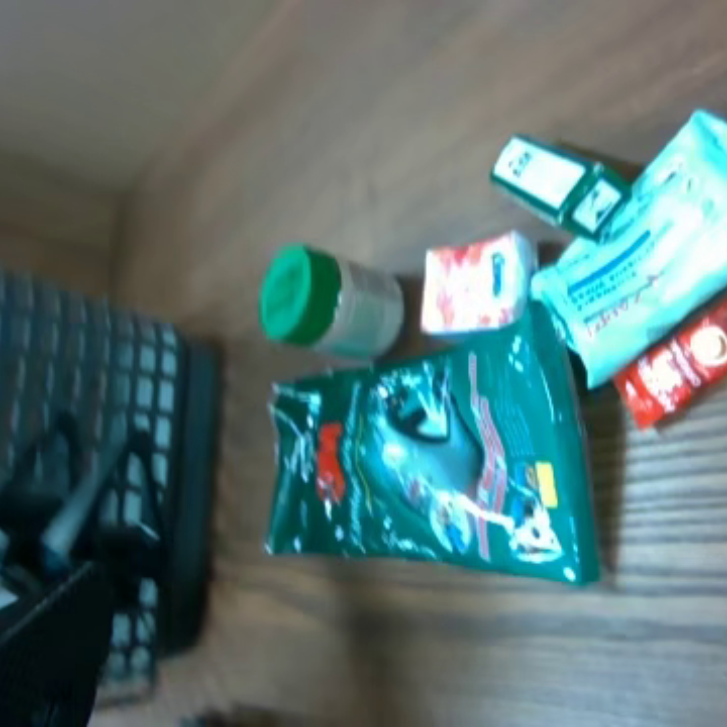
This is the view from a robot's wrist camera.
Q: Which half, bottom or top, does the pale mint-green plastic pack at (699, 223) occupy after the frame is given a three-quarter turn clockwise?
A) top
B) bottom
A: A) top
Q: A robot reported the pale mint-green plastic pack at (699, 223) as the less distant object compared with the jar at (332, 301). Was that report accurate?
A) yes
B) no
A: A) yes
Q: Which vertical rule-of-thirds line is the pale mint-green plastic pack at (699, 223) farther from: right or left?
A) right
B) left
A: B) left
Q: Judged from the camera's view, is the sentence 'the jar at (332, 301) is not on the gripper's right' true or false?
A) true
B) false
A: A) true
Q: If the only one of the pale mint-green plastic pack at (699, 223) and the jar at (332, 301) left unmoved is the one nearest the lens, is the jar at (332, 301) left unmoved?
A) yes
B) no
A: B) no
